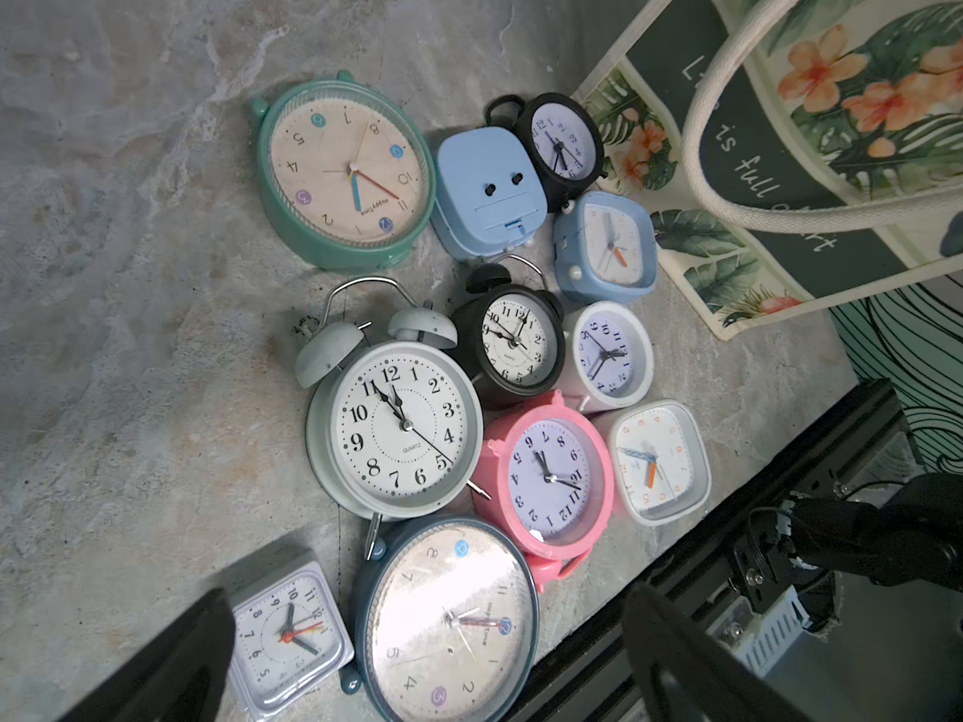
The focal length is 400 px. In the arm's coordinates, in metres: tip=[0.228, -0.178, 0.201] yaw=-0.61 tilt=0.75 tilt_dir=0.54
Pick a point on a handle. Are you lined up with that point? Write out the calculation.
Handle: at (858, 219)
Where the gripper would land, going straight down: (327, 505)
Error right in the picture ~ 0.328 m
Error up in the picture ~ 0.180 m
Picture right, in the arm's axes = (cos(yaw), sin(yaw)) = (cos(-0.61), sin(-0.61)) = (0.820, -0.573)
Picture up, in the arm's axes = (-sin(yaw), cos(yaw)) = (0.573, 0.820)
Move = error right * picture right + error up * picture up = 0.328 * (0.820, -0.573) + 0.180 * (0.573, 0.820) = (0.372, -0.040) m
Goal = tip + move = (0.228, -0.178) + (0.372, -0.040) = (0.600, -0.218) m
Length of the move = sqrt(0.372**2 + (-0.040)**2) = 0.374 m
Lined up (within 0.02 m)? 0.374 >= 0.02, so no
